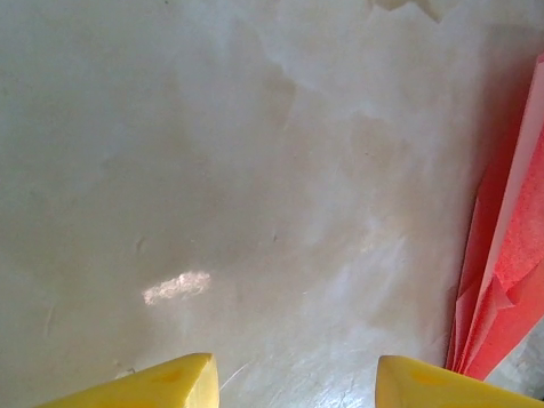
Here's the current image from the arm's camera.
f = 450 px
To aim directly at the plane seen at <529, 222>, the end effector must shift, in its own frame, down.
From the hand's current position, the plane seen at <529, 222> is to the right.
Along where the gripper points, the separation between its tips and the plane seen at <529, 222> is 4.5 in.
